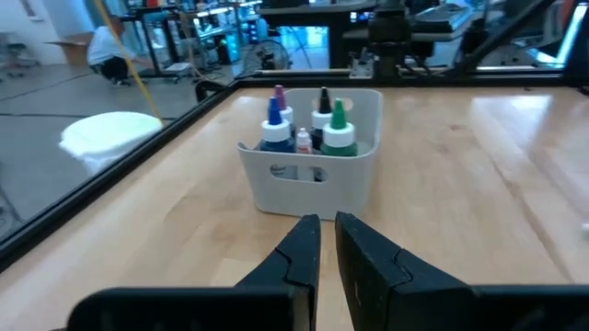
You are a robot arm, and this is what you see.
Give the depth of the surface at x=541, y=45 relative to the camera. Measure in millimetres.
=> roughly 2705 mm
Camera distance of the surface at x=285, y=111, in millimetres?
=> roughly 302 mm
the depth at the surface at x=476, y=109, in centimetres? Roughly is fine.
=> roughly 53 cm
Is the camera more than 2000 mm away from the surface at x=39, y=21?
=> yes
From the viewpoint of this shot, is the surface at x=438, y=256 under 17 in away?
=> yes
